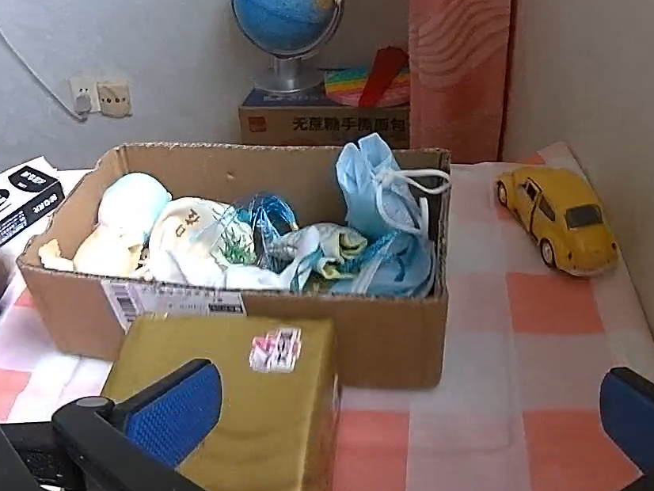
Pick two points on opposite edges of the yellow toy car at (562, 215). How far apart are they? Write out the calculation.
Real size: about 5.4 cm
Endpoints: (531, 240), (595, 190)
Size in pixels = sqrt((595 - 531)^2 + (240 - 190)^2) = 81 px
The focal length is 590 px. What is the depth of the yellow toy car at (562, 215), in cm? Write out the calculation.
Distance = focal length * real size / size in pixels = 590 * 5.4 / 81 = 39.3 cm
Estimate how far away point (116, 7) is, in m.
1.159
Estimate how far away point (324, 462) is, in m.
0.217
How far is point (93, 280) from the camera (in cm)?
25.9
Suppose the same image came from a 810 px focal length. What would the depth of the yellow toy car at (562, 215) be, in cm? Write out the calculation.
Distance = focal length * real size / size in pixels = 810 * 5.4 / 81 = 54.0 cm
